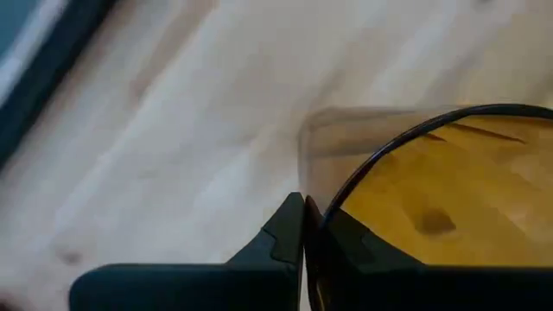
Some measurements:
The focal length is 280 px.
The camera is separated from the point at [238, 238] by 0.257 meters.
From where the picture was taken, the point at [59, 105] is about 0.233 meters away.
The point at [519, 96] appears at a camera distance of 0.224 meters.
